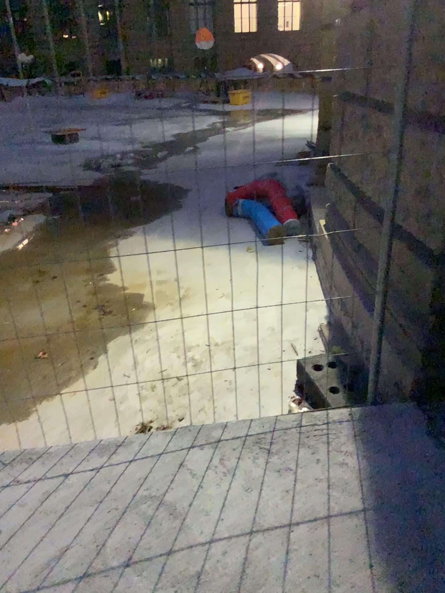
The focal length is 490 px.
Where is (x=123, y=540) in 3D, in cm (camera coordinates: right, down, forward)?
(-33, 83, 163)

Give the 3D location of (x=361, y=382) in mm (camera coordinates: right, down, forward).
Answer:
(757, 499, 2662)

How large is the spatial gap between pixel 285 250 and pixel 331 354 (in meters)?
2.11

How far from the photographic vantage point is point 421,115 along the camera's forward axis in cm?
206

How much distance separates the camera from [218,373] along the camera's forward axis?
2760 millimetres

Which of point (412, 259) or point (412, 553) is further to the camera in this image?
point (412, 259)

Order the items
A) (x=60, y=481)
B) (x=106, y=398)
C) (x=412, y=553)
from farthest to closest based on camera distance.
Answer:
1. (x=106, y=398)
2. (x=60, y=481)
3. (x=412, y=553)

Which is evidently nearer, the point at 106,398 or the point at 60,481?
the point at 60,481

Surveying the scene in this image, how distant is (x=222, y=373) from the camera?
279 cm

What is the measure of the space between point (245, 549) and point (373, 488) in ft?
1.66

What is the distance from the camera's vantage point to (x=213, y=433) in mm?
2064

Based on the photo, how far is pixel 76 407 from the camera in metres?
2.55

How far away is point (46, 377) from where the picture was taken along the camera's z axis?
119 inches

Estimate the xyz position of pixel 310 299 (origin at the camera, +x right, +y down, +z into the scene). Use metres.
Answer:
(0.69, 0.07, 3.81)

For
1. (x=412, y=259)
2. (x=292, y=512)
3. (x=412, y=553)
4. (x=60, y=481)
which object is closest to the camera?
(x=412, y=553)

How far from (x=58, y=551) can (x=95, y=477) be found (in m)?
0.31

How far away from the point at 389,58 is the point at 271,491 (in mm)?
1998

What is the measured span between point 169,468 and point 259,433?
0.40 m

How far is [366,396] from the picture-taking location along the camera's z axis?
2512 millimetres

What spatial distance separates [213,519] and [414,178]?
1626mm

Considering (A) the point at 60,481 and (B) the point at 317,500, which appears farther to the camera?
(A) the point at 60,481

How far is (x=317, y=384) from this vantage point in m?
2.42

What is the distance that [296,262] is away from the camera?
14.5 ft
